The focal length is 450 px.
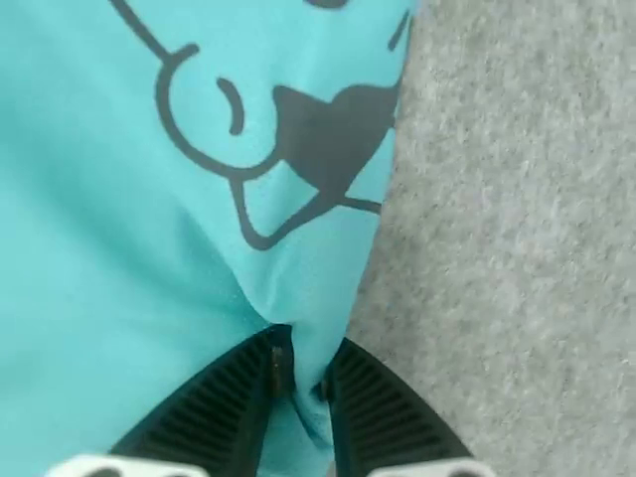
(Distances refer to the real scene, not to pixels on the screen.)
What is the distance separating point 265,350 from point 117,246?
0.04 metres

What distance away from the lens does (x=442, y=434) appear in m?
0.08

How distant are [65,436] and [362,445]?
3.16 inches

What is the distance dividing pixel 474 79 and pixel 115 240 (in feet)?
0.39

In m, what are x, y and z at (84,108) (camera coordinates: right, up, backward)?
(-0.055, 0.030, -0.102)

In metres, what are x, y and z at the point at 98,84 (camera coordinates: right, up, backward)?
(-0.052, 0.035, -0.101)

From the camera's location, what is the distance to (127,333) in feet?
0.38

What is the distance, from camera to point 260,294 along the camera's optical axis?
12.0 cm

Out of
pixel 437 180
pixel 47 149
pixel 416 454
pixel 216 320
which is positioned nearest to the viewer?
pixel 416 454

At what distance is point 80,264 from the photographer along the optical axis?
0.11 m

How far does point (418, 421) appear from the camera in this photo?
87 mm

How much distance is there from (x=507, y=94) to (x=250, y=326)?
4.44 inches

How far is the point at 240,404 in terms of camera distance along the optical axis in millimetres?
93

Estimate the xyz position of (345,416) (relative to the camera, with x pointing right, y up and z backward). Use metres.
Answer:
(0.004, -0.037, -0.092)

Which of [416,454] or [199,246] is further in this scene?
[199,246]

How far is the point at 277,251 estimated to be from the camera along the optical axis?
0.12 m

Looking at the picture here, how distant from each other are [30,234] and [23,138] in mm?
22

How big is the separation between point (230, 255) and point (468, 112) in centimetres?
9.0

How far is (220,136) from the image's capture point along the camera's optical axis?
11.0 centimetres

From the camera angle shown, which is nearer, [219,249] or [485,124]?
[219,249]

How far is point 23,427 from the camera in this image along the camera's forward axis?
0.364 feet

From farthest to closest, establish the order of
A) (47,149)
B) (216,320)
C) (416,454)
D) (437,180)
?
1. (437,180)
2. (216,320)
3. (47,149)
4. (416,454)

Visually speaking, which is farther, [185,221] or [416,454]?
[185,221]
